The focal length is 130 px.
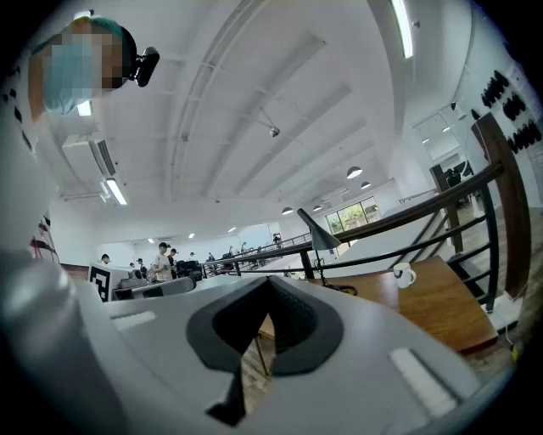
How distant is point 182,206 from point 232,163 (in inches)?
116.25

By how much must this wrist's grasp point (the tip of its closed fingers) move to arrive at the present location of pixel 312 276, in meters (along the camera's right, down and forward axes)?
(0.414, 0.513, 0.969)

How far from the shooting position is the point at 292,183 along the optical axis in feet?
19.935

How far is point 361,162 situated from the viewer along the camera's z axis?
5161 mm

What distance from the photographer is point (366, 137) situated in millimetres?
3664

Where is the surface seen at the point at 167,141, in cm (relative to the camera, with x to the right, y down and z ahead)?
(-222.0, -161.9, 216.9)

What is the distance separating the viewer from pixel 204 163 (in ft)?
11.478

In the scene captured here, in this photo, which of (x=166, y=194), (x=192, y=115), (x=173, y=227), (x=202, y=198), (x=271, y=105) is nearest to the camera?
(x=192, y=115)

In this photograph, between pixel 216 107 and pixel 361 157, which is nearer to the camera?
pixel 216 107

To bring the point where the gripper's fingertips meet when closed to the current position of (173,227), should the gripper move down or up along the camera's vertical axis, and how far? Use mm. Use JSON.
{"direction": "down", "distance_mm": 458}

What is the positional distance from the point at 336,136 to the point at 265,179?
127.40 inches

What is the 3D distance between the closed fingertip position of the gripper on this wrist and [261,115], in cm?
341.8

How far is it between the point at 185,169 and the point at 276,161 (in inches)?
119.35

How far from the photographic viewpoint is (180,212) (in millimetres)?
4766

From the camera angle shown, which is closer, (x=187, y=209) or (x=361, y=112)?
(x=361, y=112)

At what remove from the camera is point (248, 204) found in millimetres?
6401

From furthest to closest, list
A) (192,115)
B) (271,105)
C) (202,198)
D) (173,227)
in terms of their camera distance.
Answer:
(202,198) > (173,227) > (271,105) > (192,115)

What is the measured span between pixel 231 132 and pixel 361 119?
405.2 centimetres

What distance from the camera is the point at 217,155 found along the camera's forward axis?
132.12 inches

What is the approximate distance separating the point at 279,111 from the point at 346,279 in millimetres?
3424

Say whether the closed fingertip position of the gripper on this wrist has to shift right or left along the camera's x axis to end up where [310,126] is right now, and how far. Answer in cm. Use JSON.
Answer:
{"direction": "right", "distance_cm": 123.1}

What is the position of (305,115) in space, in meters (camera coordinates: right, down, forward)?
(0.995, -2.612, 2.830)

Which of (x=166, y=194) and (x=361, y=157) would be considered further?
(x=361, y=157)

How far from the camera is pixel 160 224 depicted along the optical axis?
427.3cm

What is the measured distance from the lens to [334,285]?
744mm

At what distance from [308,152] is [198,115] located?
12.068 ft

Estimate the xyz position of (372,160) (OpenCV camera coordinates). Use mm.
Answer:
(5102, -2665, 4955)
